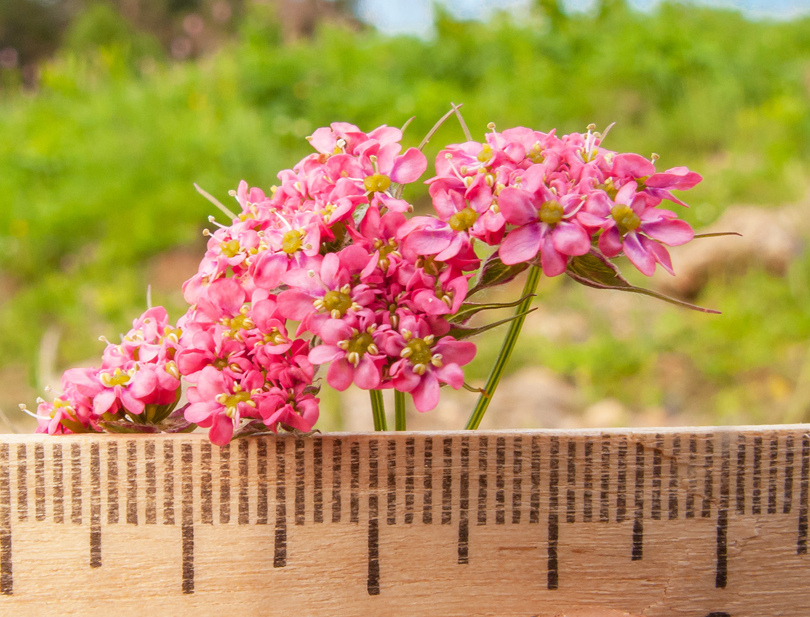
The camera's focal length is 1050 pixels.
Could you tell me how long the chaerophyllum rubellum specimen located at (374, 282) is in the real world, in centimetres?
4 cm

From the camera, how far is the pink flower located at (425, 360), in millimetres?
56 mm

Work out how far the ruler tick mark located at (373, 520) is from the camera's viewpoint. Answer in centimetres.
6 cm

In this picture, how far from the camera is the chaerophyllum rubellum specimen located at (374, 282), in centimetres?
6 cm

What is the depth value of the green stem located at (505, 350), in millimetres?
64 mm

